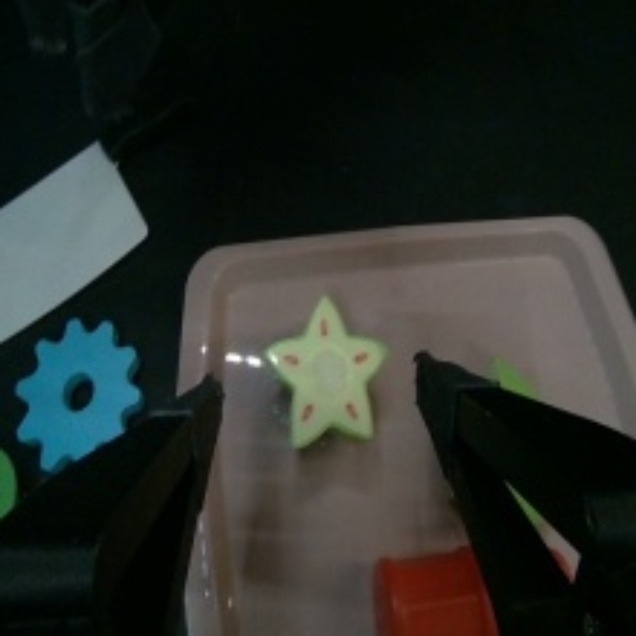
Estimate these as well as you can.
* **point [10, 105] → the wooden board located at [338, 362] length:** Not in the image.
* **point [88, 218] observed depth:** 25.6 centimetres.
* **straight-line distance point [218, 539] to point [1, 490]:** 9.9 centimetres.
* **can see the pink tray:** YES.
